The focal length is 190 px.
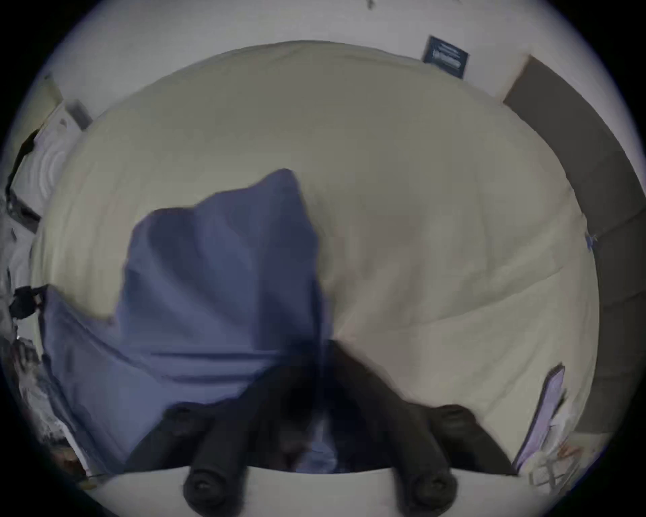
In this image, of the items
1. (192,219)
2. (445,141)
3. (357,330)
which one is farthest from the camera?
(445,141)

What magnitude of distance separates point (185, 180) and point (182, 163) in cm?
2.7

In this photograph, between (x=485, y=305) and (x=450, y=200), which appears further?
(x=450, y=200)

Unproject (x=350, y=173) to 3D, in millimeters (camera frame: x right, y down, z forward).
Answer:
(22, -69, 143)

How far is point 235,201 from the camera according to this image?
0.436 ft

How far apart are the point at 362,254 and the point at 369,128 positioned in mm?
138

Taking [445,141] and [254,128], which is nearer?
[254,128]

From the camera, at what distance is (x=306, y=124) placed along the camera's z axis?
158 mm

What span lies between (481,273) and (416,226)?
0.07 m

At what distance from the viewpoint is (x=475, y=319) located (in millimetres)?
118

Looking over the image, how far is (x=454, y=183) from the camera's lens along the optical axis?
152 mm

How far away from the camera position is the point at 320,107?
6.70 inches

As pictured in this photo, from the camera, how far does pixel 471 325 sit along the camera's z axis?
11.6cm

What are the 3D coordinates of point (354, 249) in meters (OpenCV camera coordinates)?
(0.021, -0.006, 0.125)

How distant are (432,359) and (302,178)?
6.47 inches

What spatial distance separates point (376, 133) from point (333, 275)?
0.15 meters

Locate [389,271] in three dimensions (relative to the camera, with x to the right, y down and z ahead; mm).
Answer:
(44, 8, 123)

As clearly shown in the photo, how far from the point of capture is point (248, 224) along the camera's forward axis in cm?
13.3

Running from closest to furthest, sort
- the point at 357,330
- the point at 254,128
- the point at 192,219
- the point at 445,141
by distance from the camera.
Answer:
the point at 357,330, the point at 192,219, the point at 254,128, the point at 445,141

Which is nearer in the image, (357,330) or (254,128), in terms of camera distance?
(357,330)

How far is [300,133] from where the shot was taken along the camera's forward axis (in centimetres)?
15.3

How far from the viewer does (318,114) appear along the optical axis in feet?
0.54

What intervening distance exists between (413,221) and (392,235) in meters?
0.02
